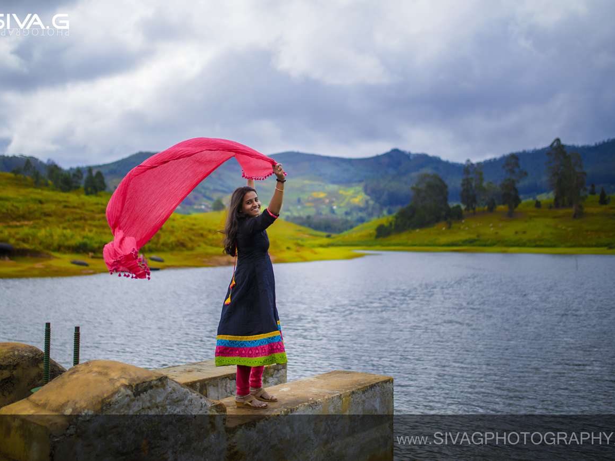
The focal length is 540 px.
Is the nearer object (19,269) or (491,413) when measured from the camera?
(491,413)

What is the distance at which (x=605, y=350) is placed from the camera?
723 inches

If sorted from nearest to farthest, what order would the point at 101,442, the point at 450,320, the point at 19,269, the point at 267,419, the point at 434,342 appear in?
the point at 101,442 → the point at 267,419 → the point at 434,342 → the point at 450,320 → the point at 19,269

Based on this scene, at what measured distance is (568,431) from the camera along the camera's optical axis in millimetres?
10924

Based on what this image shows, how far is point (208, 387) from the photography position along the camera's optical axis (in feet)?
29.1

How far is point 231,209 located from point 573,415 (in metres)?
9.55

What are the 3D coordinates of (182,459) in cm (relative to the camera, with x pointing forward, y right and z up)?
(560, -129, -237)

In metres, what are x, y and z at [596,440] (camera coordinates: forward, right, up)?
(10.38, 5.64, -4.10)

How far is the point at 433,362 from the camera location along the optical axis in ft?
55.9

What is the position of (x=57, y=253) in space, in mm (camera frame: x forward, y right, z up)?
(60244, -27716, -2598)

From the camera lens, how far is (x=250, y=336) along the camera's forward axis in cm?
677

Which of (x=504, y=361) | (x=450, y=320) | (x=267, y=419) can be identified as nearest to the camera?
(x=267, y=419)

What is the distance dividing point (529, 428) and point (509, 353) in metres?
7.53

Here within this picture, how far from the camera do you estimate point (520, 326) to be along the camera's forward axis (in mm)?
23767

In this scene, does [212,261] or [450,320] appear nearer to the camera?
[450,320]

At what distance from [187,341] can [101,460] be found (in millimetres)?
16023

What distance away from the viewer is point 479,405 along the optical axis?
1252 centimetres

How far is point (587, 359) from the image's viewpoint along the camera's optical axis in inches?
674

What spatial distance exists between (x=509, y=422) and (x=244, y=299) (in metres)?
7.54

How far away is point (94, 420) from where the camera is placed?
4883mm

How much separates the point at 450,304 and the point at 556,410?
64.8 ft

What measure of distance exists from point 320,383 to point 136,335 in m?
15.1

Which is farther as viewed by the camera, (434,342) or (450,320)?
(450,320)
